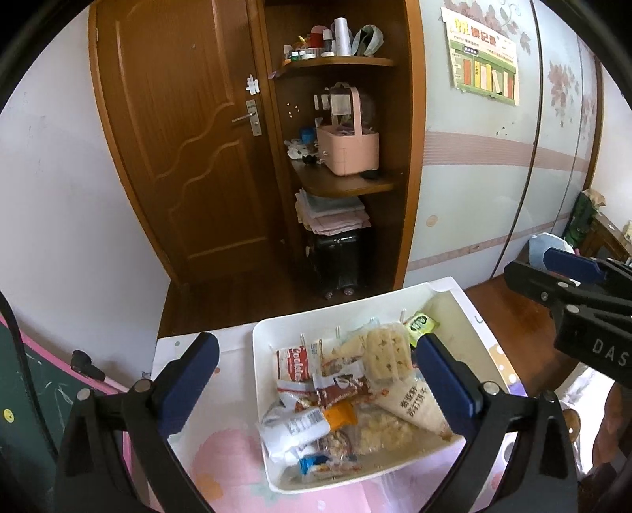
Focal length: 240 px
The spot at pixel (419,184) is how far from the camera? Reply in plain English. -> The camera is separated from the spot at pixel (419,184) by 691 mm.
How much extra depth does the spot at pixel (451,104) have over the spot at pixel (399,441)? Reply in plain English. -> Compared with the spot at pixel (399,441), the spot at pixel (451,104) is farther from the lens by 289 mm.
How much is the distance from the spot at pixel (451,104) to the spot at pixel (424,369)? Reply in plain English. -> Measured point to point, the spot at pixel (451,104) and the spot at pixel (424,369) are 793 mm apart.
